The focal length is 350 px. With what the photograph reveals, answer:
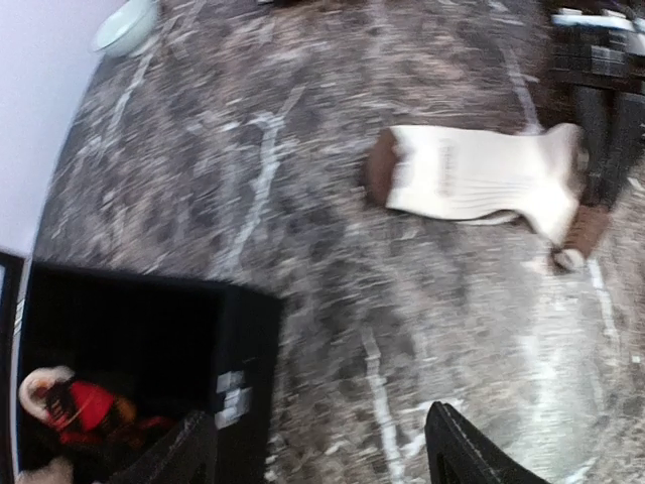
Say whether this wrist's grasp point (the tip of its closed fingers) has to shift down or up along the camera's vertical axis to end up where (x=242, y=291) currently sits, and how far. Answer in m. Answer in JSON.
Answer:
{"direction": "up", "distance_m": 0.028}

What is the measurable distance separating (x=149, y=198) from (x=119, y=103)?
0.189 m

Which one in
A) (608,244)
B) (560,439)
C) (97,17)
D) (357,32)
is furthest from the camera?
(97,17)

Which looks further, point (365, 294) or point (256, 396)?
point (365, 294)

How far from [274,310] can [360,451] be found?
4.47 inches

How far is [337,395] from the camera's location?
0.218m

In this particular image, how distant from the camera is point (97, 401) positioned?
0.201 meters

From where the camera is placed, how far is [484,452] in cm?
6.1

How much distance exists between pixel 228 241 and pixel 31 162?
1.305 ft

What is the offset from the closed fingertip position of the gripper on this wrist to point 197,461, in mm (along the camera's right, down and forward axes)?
(-33, 3, -18)

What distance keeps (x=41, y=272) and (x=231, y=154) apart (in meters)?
0.215

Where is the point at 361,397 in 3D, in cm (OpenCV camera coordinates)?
(3.1, 10.2, 21.3)

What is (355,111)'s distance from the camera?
10.74 inches

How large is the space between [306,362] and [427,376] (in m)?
0.083

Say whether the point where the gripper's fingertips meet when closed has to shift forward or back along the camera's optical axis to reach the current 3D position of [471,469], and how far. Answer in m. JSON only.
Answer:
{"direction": "back", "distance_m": 0.033}

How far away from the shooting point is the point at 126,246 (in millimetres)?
311

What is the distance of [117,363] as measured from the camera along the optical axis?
0.811 ft

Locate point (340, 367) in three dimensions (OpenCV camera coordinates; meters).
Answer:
(0.018, 0.083, 0.223)

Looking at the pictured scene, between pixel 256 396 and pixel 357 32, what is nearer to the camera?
pixel 256 396

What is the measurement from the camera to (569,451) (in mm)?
158

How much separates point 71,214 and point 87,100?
0.207 meters

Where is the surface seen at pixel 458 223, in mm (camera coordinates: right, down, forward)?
(99, -14, 225)

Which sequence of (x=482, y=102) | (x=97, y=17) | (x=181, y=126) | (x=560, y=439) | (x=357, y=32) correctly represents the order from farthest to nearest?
(x=97, y=17) → (x=181, y=126) → (x=357, y=32) → (x=482, y=102) → (x=560, y=439)

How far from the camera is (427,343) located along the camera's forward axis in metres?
0.210

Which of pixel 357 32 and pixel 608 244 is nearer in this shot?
pixel 608 244

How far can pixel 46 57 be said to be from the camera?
388 millimetres

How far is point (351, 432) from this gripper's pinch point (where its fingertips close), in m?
0.138
